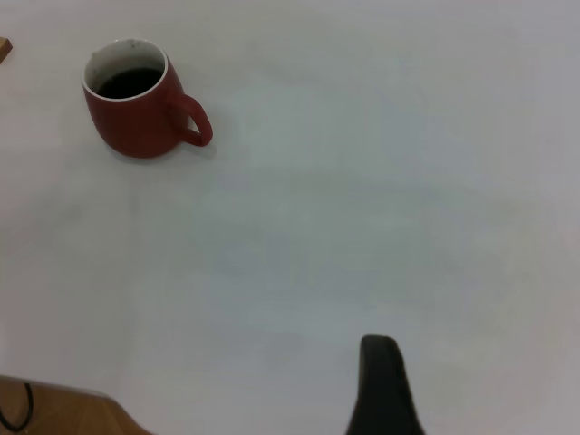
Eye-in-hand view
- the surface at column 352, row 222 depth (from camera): 541 millimeters
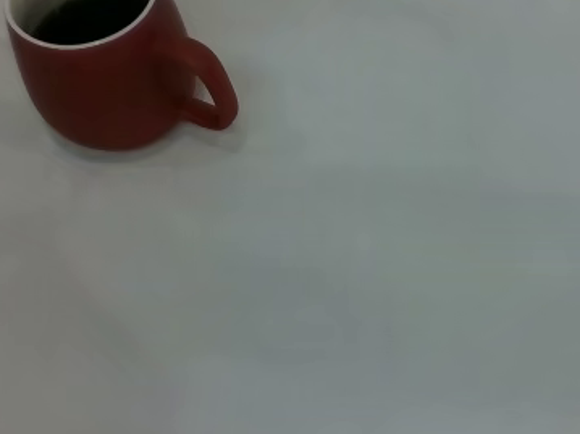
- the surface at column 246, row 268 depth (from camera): 540 millimeters
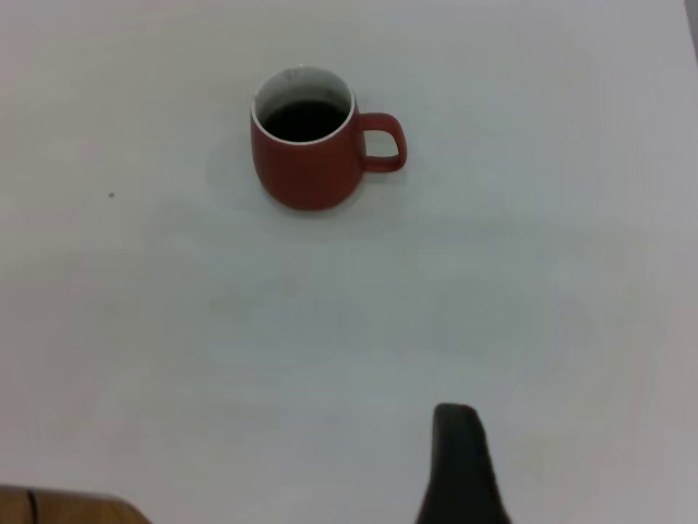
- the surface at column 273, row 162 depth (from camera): 512 millimeters
